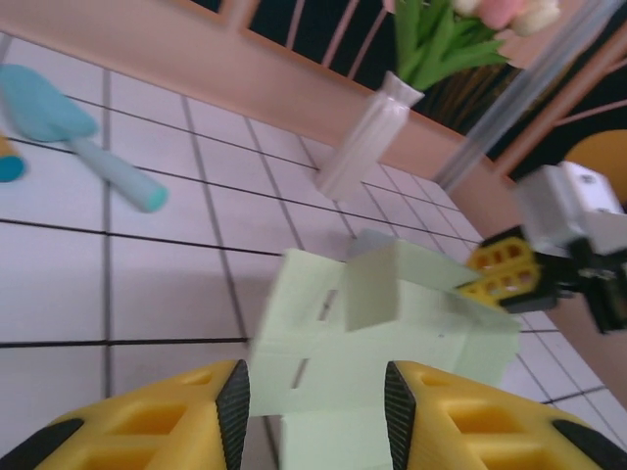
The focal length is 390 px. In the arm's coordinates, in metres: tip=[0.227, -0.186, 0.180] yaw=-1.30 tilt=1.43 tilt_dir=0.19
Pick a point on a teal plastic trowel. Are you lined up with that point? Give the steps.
Teal plastic trowel: at (42, 113)
Spot straight below the gripper: below the picture
Gap right in the picture ≈ -0.202 m
Gap up in the picture ≈ 0.296 m
Picture right, in the arm's axes = (cos(yaw), sin(yaw)) = (cos(-1.30), sin(-1.30)) = (0.267, -0.964)
Picture up, in the arm's axes = (-sin(yaw), cos(yaw)) = (0.964, 0.267)
Move = gap right × picture right + gap up × picture up = -0.202 × (0.267, -0.964) + 0.296 × (0.964, 0.267) = (0.231, 0.274) m
Target = tip + move = (0.227, -0.186) + (0.231, 0.274) = (0.458, 0.088) m
Distance to move = √(0.231² + 0.274²) = 0.358 m
Lined up (within 0.02 m)? 0.358 ≥ 0.02, so no
